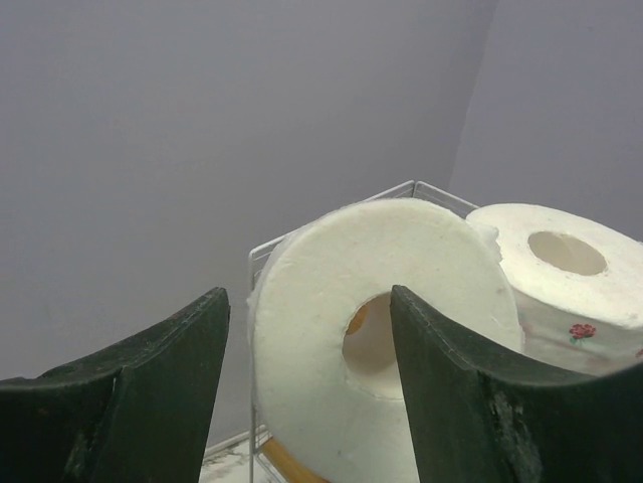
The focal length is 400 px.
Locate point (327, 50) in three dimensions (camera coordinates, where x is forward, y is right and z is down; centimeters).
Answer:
(41.2, 0.3, -20.2)

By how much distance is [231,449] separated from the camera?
636 mm

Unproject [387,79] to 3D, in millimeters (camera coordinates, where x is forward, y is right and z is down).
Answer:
(464, 74, -193)

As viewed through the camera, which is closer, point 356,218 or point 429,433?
point 429,433

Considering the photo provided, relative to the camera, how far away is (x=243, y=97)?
1.301 ft

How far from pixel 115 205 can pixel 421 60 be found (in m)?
0.38

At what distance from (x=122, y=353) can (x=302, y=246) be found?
71 mm

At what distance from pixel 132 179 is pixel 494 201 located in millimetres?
450

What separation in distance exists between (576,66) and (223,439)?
0.71 metres

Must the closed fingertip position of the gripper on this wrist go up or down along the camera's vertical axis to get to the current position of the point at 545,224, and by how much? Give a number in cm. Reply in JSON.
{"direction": "up", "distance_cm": 3.1}

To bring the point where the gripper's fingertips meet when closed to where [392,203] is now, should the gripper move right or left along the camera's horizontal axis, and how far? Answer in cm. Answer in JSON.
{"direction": "right", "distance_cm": 3.1}

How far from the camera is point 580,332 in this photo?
17.2 cm

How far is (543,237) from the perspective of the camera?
222mm

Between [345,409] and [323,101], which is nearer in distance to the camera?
[345,409]

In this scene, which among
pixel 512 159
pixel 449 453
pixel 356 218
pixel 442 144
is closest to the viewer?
pixel 449 453

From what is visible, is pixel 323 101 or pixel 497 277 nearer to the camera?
pixel 497 277

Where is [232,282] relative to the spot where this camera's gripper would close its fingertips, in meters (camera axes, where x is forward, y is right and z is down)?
(0.355, -0.111, 0.030)

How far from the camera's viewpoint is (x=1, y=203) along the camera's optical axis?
13.66 inches

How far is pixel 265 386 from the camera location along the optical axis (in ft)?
0.48

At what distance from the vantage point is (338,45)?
415 millimetres

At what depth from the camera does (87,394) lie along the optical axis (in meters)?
0.06

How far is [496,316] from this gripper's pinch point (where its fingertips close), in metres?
0.07

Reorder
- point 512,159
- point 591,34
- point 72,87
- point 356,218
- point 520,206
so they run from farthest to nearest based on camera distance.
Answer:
point 512,159 → point 591,34 → point 72,87 → point 520,206 → point 356,218

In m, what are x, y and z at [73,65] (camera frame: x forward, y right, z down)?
(0.321, -0.206, -0.146)

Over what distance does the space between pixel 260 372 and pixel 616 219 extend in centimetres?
43.9

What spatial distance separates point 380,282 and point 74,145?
1.096 ft

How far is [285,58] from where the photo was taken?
39.7 centimetres
